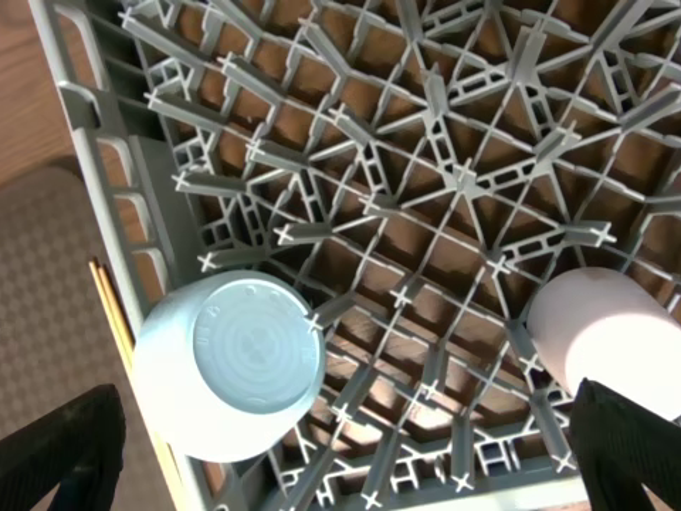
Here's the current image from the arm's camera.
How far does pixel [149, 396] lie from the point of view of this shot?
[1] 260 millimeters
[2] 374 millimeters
[1] 260 millimeters
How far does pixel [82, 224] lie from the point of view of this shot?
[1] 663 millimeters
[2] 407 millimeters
[2] 407 millimeters
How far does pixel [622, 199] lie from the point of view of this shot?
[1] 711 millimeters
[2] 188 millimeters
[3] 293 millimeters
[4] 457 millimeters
[3] 293 millimeters
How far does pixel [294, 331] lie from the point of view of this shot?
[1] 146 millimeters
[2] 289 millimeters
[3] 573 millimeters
[2] 289 millimeters
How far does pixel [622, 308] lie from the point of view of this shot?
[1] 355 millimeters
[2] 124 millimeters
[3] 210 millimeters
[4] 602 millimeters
[3] 210 millimeters
